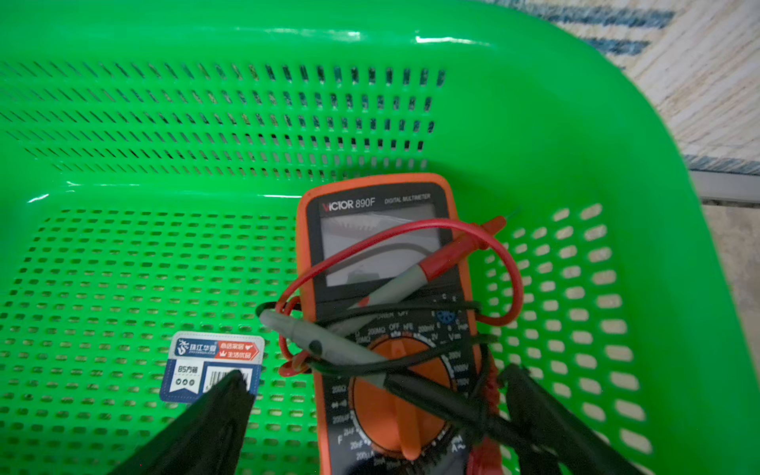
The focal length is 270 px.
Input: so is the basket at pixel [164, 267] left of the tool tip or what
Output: Yes
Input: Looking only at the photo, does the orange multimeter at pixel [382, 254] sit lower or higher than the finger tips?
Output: The orange multimeter at pixel [382, 254] is higher in the photo.
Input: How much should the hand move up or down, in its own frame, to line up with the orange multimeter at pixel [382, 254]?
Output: Shift 1.0 in up to line up.
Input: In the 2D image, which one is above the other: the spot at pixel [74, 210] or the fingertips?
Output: The spot at pixel [74, 210] appears above the fingertips in the 2D image.
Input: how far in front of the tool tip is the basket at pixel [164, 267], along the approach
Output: Around 3.3 in forward.
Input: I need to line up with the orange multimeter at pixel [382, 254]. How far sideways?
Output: Approximately 0.1 in to the right.
